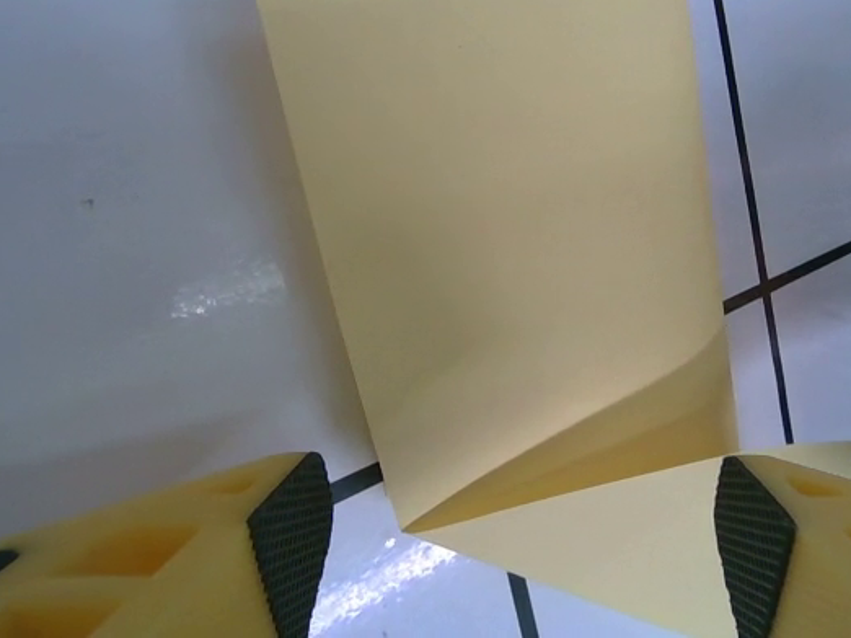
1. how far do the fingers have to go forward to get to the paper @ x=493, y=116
0.058m
